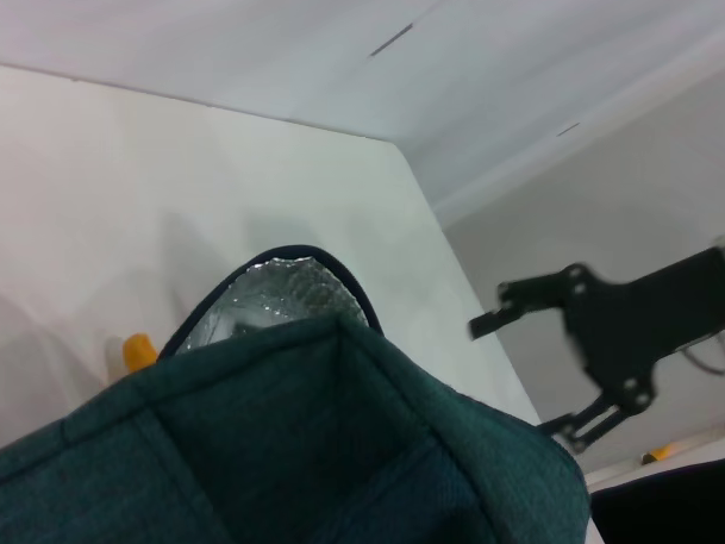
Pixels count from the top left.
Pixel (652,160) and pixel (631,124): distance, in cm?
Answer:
7.7 cm
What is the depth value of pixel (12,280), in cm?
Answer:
34.9 cm from the camera.
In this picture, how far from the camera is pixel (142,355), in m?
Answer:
0.370 m, roughly.
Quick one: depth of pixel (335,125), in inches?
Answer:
That's 29.0 in.
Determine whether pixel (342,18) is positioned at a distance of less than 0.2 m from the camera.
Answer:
No.
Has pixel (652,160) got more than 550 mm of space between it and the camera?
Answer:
Yes.
